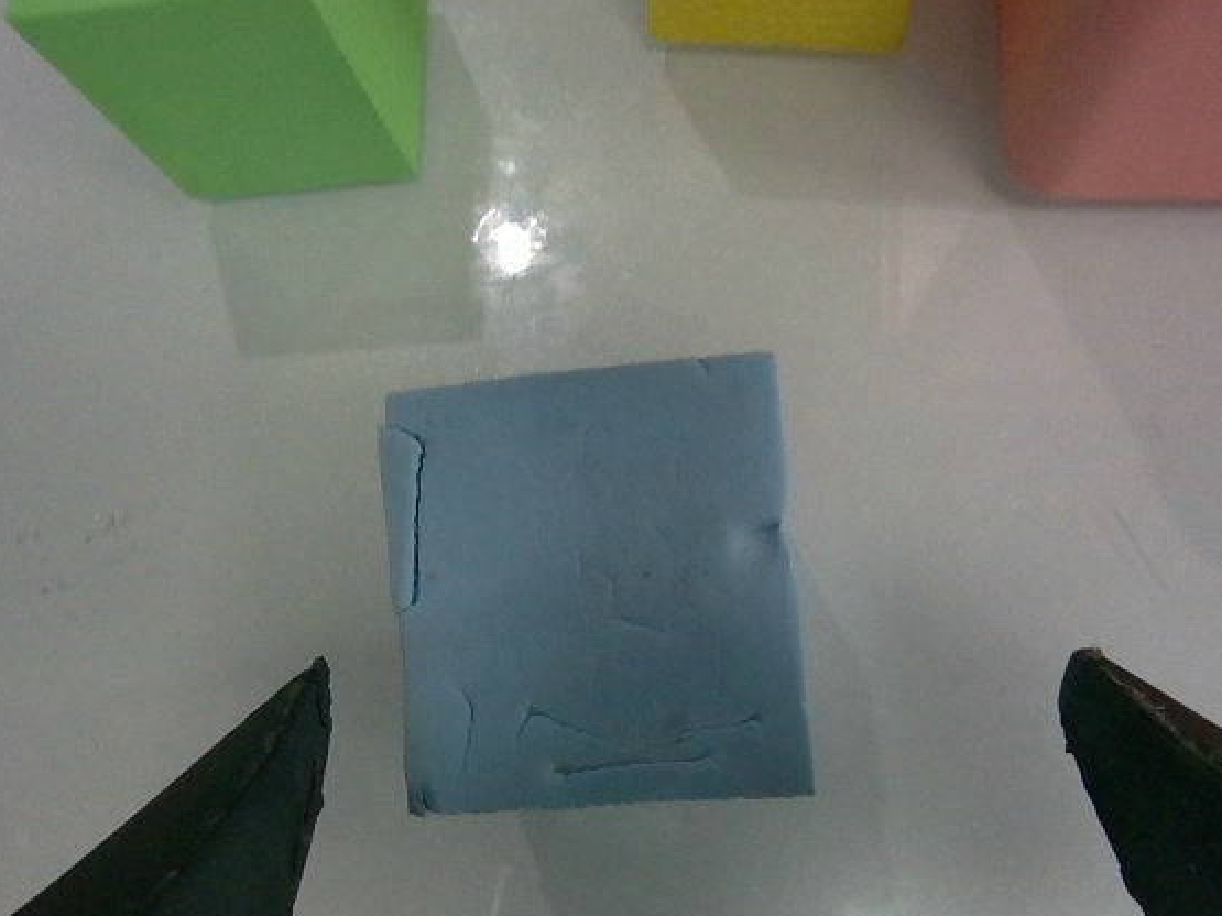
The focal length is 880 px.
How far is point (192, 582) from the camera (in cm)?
19.7
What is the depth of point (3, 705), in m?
0.20
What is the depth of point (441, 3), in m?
0.23
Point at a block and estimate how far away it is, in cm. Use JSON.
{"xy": [260, 67], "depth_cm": 17.4}
